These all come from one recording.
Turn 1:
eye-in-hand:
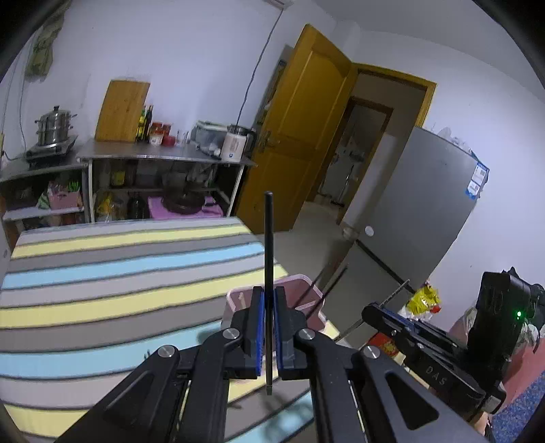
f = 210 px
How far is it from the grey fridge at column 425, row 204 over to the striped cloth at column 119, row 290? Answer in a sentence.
The straight-line distance between the grey fridge at column 425, row 204 and the striped cloth at column 119, row 290 is 125.3 cm.
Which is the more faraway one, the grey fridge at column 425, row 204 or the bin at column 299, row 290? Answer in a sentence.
Between the grey fridge at column 425, row 204 and the bin at column 299, row 290, the one lying at greater depth is the grey fridge.
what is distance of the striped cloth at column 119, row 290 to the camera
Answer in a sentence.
The range from the camera to the striped cloth at column 119, row 290 is 33.5 cm.
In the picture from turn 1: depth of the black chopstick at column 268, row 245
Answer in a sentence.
The black chopstick at column 268, row 245 is at a depth of 11.4 cm.
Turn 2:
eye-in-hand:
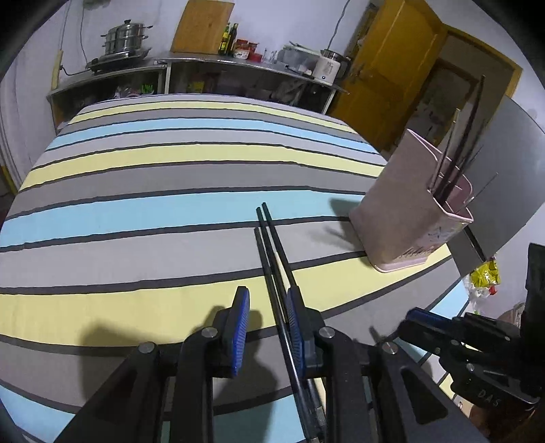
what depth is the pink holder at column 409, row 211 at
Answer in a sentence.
From the viewpoint of this photo, the pink holder at column 409, row 211 is 17.8 cm away.
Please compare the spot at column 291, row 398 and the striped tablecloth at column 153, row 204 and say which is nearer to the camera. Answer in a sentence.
Of the two, the spot at column 291, row 398 and the striped tablecloth at column 153, row 204, the one nearest the camera is the spot at column 291, row 398.
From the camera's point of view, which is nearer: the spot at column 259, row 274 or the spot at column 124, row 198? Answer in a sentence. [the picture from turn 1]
Of the two, the spot at column 259, row 274 and the spot at column 124, row 198, the one nearest the camera is the spot at column 259, row 274.
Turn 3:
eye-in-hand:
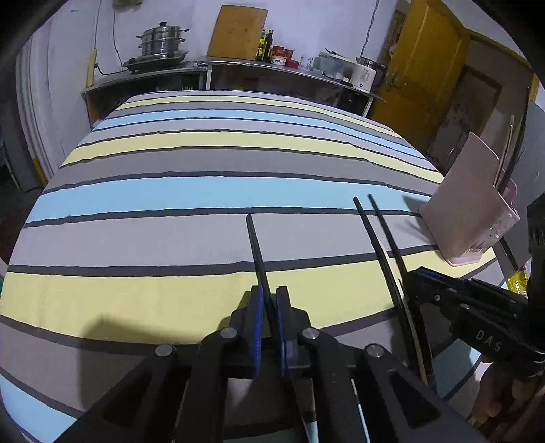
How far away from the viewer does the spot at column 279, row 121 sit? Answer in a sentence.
Seen from the camera, the spot at column 279, row 121 lies at a depth of 31.3 cm.
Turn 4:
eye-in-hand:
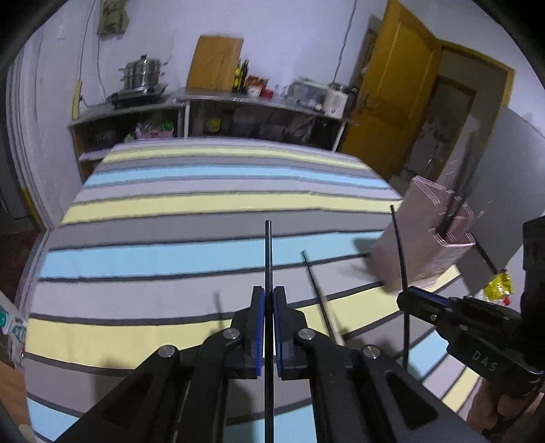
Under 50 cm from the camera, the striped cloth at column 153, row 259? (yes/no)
Yes.
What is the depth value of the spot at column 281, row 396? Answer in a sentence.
Seen from the camera, the spot at column 281, row 396 lies at a depth of 15.0 cm.
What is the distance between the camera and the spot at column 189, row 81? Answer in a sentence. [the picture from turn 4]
The distance between the lens and the spot at column 189, row 81 is 107.9 cm.
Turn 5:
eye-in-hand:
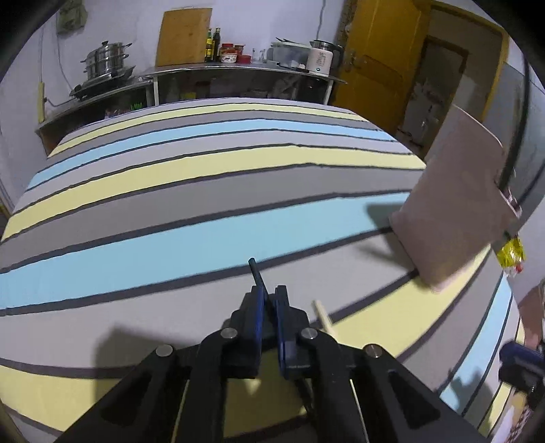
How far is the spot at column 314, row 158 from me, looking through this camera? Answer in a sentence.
In this image, the depth of the spot at column 314, row 158 is roughly 24.6 cm.
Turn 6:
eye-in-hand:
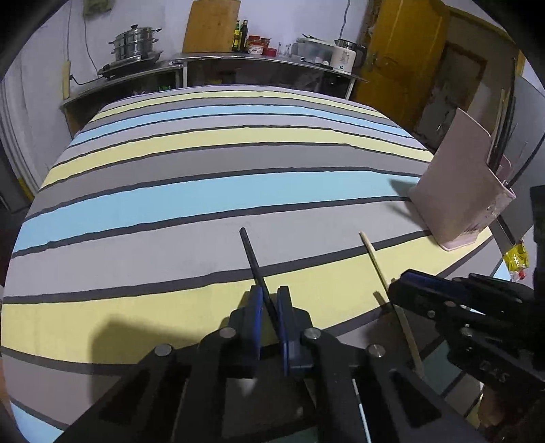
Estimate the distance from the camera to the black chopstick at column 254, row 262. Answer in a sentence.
The depth of the black chopstick at column 254, row 262 is 14.2 cm.
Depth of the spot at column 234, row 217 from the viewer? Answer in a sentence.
The estimated depth of the spot at column 234, row 217 from the camera is 16.2 cm.
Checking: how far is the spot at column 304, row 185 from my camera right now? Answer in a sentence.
The distance between the lens and the spot at column 304, row 185 is 19.7 cm.
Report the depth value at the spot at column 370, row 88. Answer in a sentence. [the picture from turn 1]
Relative to the camera, the spot at column 370, row 88 sits at a depth of 231.9 cm.
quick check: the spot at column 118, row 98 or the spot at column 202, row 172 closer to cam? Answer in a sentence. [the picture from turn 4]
Looking at the spot at column 118, row 98 and the spot at column 202, row 172, the camera sits closer to the spot at column 202, row 172.
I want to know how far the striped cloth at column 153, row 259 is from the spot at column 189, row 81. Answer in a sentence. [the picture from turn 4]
The direct distance between the striped cloth at column 153, row 259 and the spot at column 189, row 81 works out to 147.2 cm.
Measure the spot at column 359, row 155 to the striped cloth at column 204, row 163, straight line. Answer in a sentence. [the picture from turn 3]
A straight line from the spot at column 359, row 155 to the striped cloth at column 204, row 163 would be 23.6 cm long.
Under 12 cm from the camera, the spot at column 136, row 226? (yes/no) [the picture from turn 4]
No.
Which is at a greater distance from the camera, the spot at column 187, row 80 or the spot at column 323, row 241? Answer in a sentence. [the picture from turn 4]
Of the spot at column 187, row 80 and the spot at column 323, row 241, the one sitting further away is the spot at column 187, row 80.
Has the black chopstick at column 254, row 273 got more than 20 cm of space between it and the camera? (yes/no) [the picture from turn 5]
No.
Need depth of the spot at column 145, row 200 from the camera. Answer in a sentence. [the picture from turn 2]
The scene depth at the spot at column 145, row 200 is 19.0 cm.
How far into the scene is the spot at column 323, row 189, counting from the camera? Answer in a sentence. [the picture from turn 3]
The scene depth at the spot at column 323, row 189 is 21.0 cm.
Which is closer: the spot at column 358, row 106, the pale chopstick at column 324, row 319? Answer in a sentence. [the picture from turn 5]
Comparing the spot at column 358, row 106 with the pale chopstick at column 324, row 319, the nearer to the camera is the pale chopstick at column 324, row 319.
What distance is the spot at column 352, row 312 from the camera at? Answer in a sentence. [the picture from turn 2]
Along the camera's viewing axis, the spot at column 352, row 312 is 18.3 cm out.
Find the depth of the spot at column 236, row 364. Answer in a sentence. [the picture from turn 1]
The spot at column 236, row 364 sits 6.8 cm from the camera.
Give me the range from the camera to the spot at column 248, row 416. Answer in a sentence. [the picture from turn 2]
The image puts the spot at column 248, row 416 at a depth of 10.9 cm.
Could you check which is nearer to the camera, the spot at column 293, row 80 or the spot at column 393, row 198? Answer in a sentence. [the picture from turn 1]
Of the two, the spot at column 293, row 80 and the spot at column 393, row 198, the one nearest the camera is the spot at column 393, row 198.
